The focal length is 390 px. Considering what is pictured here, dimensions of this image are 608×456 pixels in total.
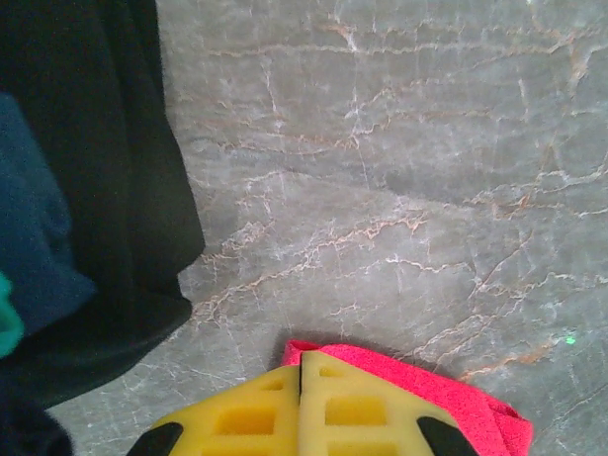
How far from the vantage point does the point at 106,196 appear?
10.1 cm

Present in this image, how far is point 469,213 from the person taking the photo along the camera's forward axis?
0.209 m

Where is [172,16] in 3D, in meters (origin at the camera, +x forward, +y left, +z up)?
(0.168, 0.058, 0.093)

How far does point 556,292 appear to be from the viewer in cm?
22.5

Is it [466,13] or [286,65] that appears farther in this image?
[466,13]

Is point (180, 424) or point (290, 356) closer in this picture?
point (180, 424)

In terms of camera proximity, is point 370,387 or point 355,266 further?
point 355,266

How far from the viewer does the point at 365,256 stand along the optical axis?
0.195m

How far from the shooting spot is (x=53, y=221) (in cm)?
8.9

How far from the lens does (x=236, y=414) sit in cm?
6.7

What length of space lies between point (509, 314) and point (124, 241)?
0.204 m

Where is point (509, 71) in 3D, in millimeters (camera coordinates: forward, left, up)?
(212, -111, 85)

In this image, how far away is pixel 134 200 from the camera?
111 millimetres

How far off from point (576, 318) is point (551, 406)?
0.176ft

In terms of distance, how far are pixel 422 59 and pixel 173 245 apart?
0.511ft

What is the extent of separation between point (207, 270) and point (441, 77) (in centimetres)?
15.3

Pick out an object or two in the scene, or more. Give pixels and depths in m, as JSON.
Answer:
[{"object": "navy t-shirt", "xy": [34, 220], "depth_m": 0.084}]

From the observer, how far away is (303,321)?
188 millimetres
